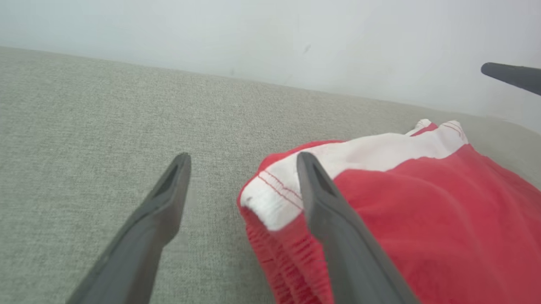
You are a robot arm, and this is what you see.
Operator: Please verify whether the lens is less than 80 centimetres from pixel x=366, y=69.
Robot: Yes.
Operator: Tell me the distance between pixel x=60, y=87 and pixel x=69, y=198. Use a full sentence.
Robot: A straight line from pixel x=60, y=87 to pixel x=69, y=198 would be 12.2 centimetres long.
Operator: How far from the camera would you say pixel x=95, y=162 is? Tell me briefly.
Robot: The camera depth at pixel x=95, y=162 is 16.0 centimetres.
